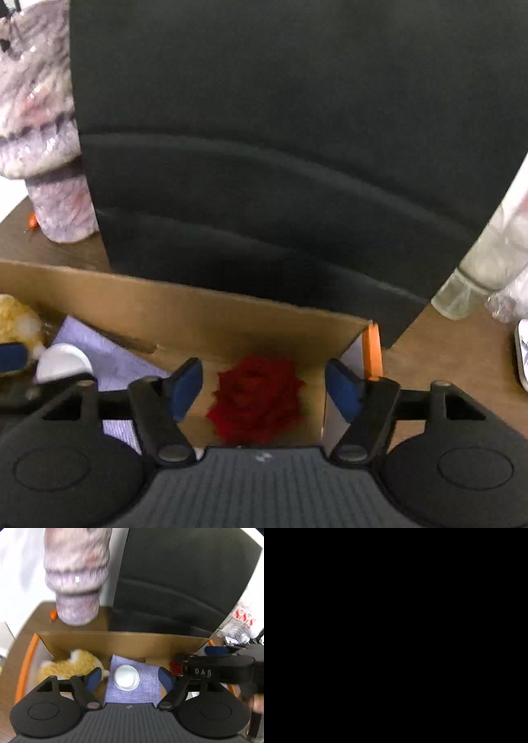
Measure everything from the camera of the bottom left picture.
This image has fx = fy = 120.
Weighing the yellow plush toy near (69, 667) against the black paper bag near (181, 583) for camera distance, the nearer is the yellow plush toy.
From the viewpoint of this photo, the orange-rimmed cardboard box near (115, 642) is 18.8 cm away.
A straight line from the white round lid near (127, 677) to the mottled purple vase near (76, 577) would be 17.8 cm long.
In camera coordinates, the purple cloth near (145, 691) has a depth of 18.8 cm.
To fit around the white round lid near (127, 677), the fingers should spread 4.1 cm.
